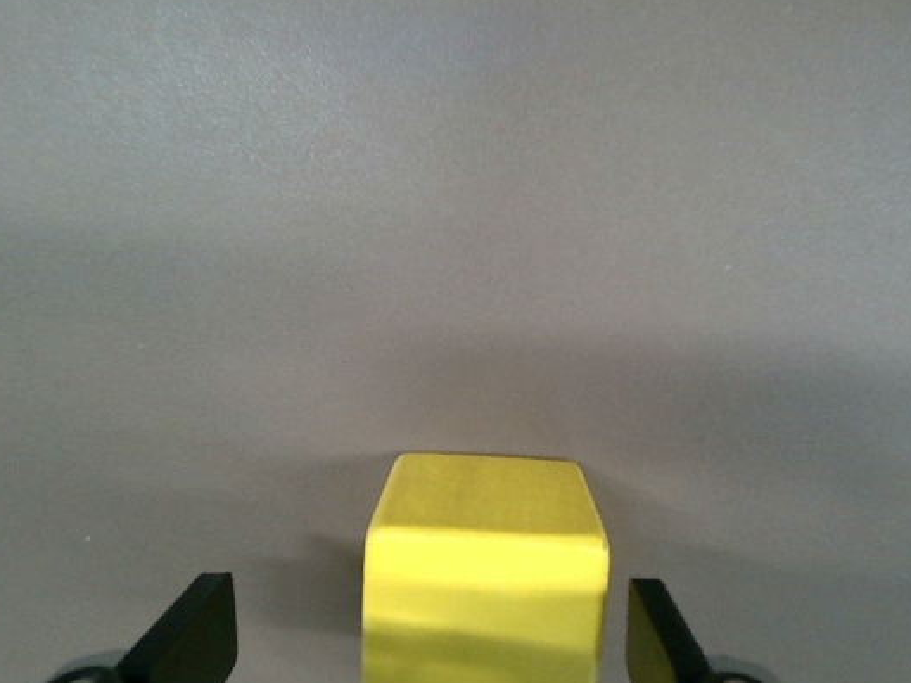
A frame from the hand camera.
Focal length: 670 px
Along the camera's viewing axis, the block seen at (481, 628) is 13.5 cm out.
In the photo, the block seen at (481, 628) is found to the right of the gripper.
